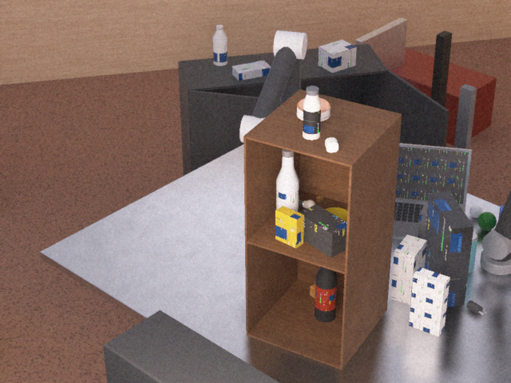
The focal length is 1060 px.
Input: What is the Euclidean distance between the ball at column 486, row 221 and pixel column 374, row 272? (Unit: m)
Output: 0.66 meters
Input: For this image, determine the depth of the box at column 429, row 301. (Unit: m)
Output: 2.92 meters
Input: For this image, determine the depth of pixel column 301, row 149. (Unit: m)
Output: 2.58 meters
